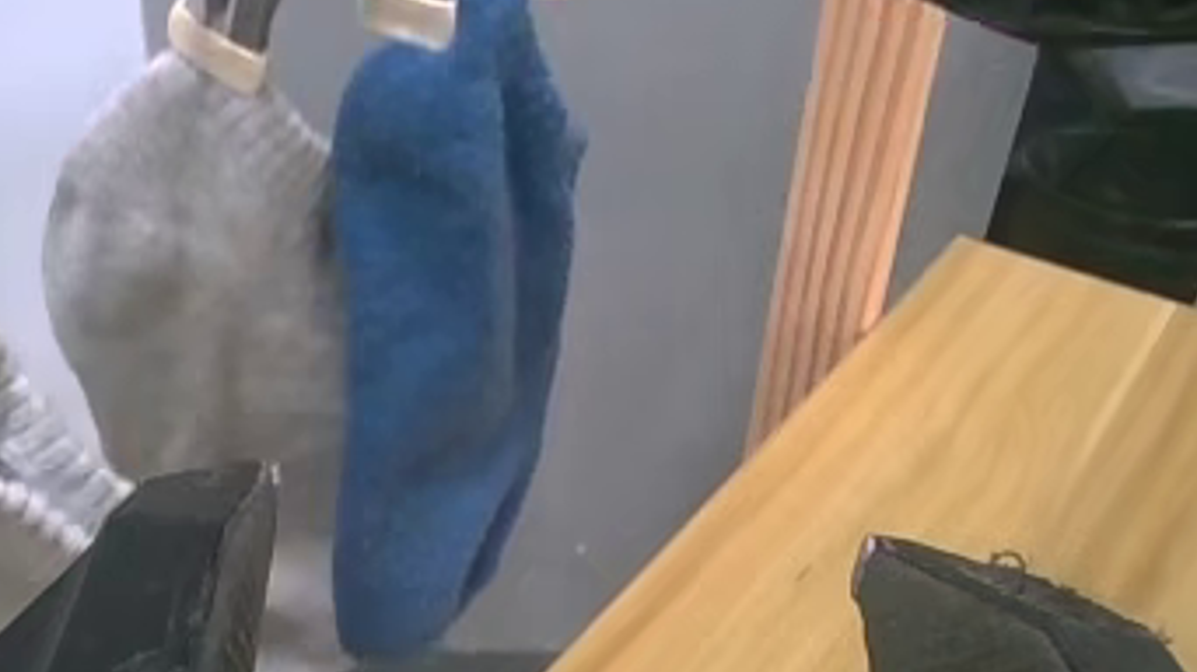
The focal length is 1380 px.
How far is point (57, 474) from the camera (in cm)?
23.5
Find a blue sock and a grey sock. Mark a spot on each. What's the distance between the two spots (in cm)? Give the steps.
Blue sock: pixel (425, 208), depth ≈ 31.4 cm
Grey sock: pixel (190, 274), depth ≈ 30.8 cm
Difference in the image plane ≈ 5.5 cm
Depth difference = 31.4 - 30.8 = 0.6 cm
Distance = √(difference in the image plane² + depth difference²) = √(5.5² + 0.6²) = 5.5 cm
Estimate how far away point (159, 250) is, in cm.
30.3
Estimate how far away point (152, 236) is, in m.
0.30
